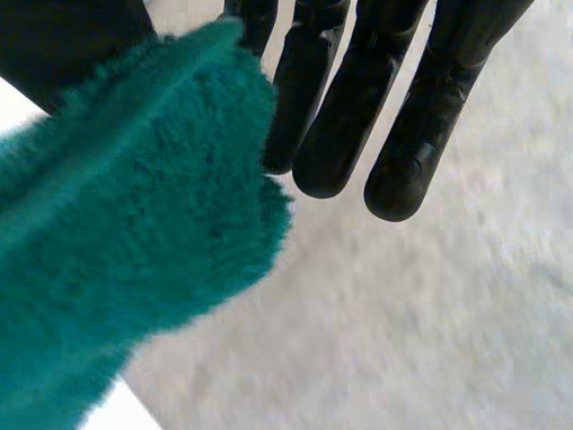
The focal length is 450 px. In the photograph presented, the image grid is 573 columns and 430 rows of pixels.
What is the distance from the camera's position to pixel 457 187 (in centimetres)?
68.1

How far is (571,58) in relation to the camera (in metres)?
0.681

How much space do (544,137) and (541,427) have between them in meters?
0.397

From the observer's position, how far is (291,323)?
27.46 inches

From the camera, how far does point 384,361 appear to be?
0.658 metres

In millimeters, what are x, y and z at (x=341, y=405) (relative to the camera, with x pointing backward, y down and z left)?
(-659, 279, -79)

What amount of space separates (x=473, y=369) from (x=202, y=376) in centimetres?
40.4

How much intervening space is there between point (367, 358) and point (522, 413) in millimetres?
208

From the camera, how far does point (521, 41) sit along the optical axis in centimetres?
70.4

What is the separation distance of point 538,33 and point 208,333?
0.700 m

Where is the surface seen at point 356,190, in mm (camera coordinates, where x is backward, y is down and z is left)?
(-716, -40, -111)

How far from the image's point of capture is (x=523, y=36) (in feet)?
2.311

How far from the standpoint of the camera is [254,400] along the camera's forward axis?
2.256 ft

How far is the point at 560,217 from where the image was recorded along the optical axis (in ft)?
2.108

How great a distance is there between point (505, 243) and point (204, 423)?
529 mm

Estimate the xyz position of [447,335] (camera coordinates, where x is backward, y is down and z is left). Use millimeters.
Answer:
(-646, 171, -226)

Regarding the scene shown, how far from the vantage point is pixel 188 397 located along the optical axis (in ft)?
2.330

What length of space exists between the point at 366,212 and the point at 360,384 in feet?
0.836
